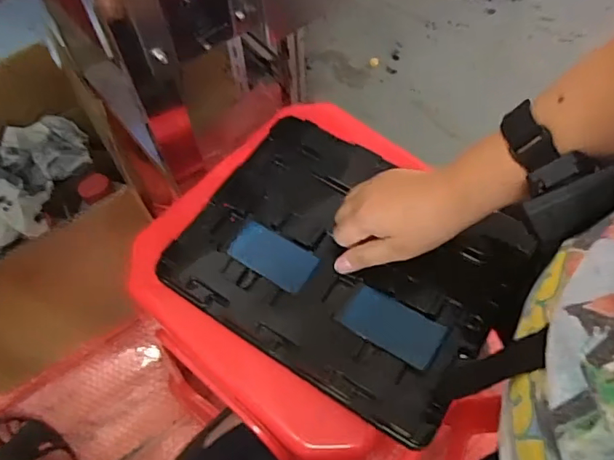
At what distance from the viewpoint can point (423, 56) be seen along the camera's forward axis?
132.8 centimetres

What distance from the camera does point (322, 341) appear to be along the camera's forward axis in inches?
16.85

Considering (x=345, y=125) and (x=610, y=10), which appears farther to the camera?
(x=610, y=10)

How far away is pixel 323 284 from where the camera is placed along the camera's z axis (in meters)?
0.453

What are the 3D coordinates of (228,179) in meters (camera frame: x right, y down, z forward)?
(-0.080, -0.051, 0.514)

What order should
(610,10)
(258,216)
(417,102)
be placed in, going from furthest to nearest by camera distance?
(610,10), (417,102), (258,216)

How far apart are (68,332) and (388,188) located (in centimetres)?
65.3

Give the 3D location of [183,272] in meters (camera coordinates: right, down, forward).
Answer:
(-0.111, 0.038, 0.453)

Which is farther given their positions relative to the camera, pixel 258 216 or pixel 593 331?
pixel 258 216

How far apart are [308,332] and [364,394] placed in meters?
0.067

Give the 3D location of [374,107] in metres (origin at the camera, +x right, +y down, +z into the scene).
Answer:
(0.157, -0.288, 1.222)

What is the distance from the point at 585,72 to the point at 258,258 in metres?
0.287

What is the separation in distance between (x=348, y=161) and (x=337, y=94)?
78.1 cm

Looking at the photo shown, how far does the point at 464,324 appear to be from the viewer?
42.6 cm

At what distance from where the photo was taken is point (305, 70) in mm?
1285

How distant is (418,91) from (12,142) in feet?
2.896

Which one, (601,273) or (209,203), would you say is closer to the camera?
(601,273)

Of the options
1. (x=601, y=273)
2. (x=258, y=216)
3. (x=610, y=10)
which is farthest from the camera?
(x=610, y=10)

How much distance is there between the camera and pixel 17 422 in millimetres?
865

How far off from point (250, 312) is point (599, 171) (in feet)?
0.920

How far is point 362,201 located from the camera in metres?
0.433

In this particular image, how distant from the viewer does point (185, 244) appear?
471 millimetres

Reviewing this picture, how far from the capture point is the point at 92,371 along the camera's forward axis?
909 millimetres
